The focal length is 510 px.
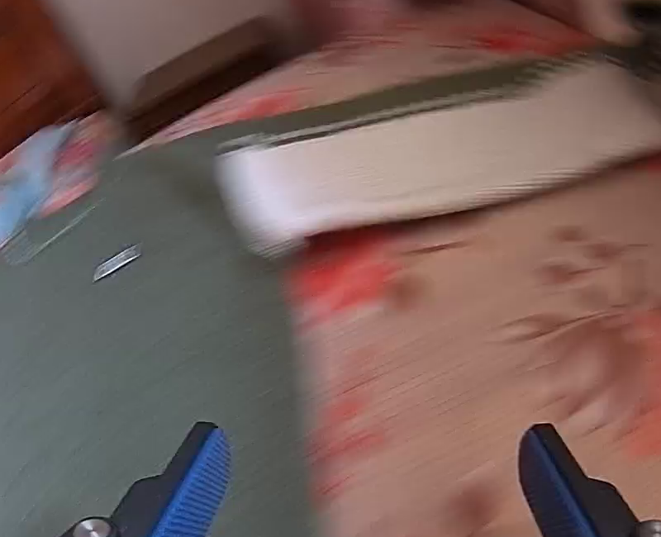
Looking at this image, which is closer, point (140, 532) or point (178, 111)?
point (140, 532)

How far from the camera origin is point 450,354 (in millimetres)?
192

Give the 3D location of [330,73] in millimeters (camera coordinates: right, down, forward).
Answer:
(-2, -169, 420)

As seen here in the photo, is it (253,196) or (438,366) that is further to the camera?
(253,196)

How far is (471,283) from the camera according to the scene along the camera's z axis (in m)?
0.21

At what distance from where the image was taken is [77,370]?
0.856 feet

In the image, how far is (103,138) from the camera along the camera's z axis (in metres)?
1.38

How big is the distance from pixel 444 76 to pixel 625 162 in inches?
5.53

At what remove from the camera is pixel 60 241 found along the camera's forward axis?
388mm

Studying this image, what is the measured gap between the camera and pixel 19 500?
0.687 feet

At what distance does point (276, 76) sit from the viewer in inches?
18.42

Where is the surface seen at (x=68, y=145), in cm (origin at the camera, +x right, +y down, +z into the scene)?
(-78.5, -36.8, 134.4)

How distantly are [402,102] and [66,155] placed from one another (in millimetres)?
1301

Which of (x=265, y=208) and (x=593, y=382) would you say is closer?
(x=593, y=382)

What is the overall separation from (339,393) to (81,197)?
0.35 metres

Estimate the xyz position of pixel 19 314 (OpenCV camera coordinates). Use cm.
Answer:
(-24.3, 3.2, 34.2)

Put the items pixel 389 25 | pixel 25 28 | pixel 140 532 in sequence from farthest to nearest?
pixel 25 28 > pixel 389 25 > pixel 140 532

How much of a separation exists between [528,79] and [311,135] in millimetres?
140

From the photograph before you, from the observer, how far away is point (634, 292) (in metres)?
0.17

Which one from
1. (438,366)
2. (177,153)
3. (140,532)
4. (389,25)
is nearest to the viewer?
(140,532)

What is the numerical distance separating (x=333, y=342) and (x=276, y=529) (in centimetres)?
8.7

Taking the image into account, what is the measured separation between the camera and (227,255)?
26.5cm

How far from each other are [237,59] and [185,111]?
0.21m
